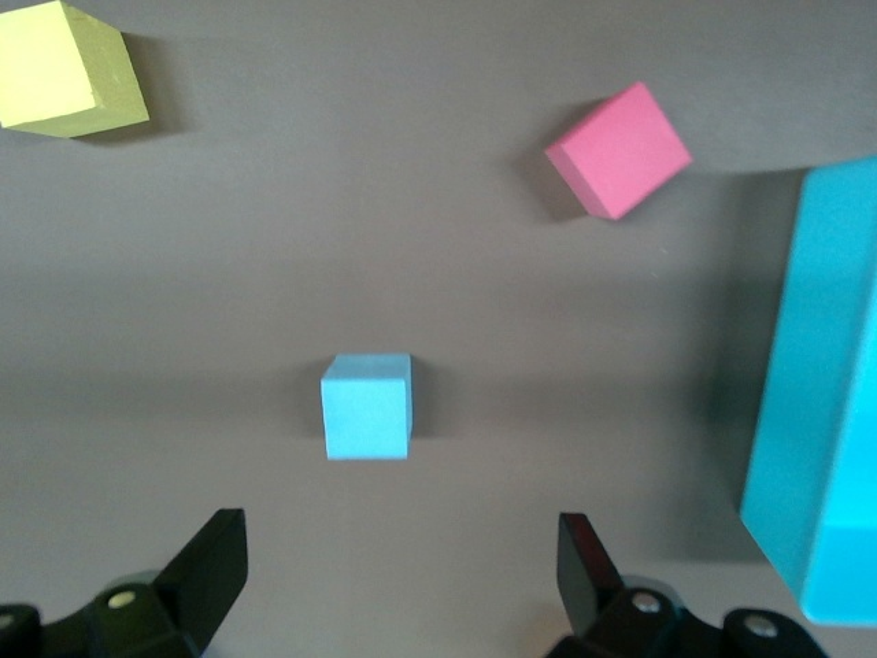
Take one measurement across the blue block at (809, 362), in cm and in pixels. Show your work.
Actual size ≈ 31.5 cm
Opposite edges: (809, 174), (809, 616)
Size in pixels = 616 - 174 = 442 px
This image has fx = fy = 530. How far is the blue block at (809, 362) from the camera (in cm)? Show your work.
Distance from the camera = focal length · actual size / size in pixels = 530 · 31.5 / 442 = 37.8 cm
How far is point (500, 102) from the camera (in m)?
0.38
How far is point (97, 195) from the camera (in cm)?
39.5
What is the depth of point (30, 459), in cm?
45.3
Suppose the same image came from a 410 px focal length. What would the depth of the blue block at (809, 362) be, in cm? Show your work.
Distance from the camera = focal length · actual size / size in pixels = 410 · 31.5 / 442 = 29.2 cm
